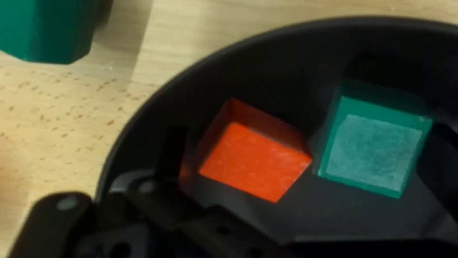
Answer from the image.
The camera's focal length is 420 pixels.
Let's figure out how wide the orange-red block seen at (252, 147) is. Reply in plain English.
Best guess: 0.040 m.
